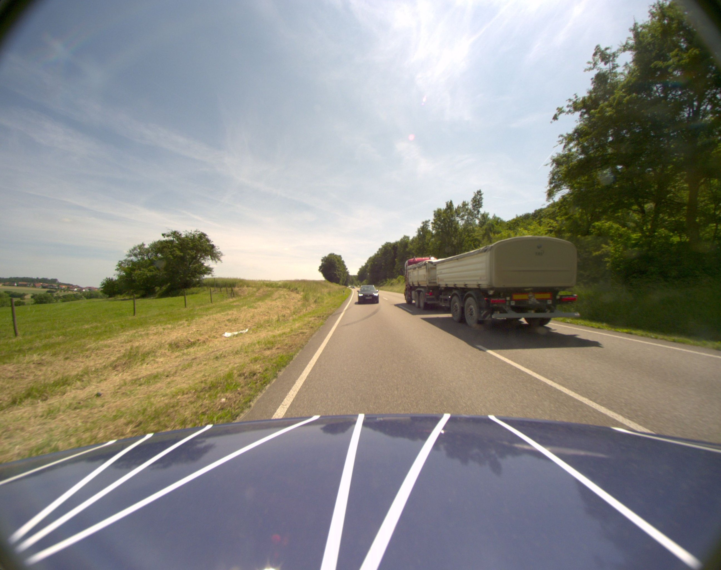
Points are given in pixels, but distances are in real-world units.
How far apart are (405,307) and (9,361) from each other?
16.4 m

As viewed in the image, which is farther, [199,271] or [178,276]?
[199,271]

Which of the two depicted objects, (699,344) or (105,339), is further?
(105,339)

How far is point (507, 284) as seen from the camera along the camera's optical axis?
6.26 m

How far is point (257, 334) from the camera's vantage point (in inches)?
398

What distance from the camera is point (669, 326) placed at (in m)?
8.43

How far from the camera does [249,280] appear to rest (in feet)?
112

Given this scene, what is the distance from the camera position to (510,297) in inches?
269

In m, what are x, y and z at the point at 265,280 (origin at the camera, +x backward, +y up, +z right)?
(-43.69, 1.25, -16.58)

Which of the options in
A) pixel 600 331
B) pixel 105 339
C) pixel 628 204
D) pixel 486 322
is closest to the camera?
pixel 600 331

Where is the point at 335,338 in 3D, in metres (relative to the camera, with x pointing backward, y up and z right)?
(-8.04, -1.62, -0.85)

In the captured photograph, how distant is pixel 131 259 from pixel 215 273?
60.9 ft

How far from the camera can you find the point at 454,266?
952 centimetres

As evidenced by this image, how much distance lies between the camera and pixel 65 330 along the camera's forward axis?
11.0 m

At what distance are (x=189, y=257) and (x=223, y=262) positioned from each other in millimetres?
10616

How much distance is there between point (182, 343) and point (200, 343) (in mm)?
550

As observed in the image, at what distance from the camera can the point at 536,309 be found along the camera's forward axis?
231 inches

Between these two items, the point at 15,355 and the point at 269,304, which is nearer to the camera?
the point at 15,355

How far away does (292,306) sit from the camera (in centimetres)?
2158

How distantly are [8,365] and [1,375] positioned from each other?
706 millimetres

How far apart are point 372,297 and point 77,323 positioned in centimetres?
1866

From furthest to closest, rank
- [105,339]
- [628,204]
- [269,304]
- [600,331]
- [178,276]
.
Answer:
[178,276] > [269,304] > [628,204] > [105,339] > [600,331]

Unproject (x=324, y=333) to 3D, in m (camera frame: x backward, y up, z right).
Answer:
(-8.91, -1.61, -1.31)
